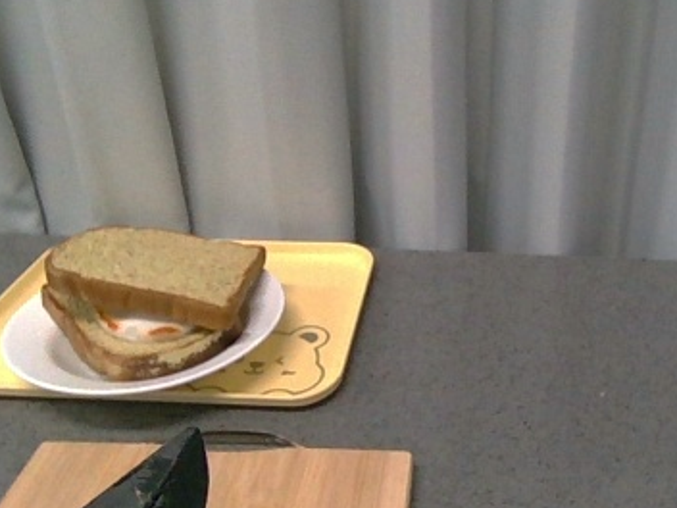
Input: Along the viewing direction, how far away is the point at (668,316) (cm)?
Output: 60.0
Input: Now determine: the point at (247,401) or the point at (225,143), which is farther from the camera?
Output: point at (225,143)
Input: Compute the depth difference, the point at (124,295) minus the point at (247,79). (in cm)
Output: -10.1
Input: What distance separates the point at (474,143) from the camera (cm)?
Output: 70.1
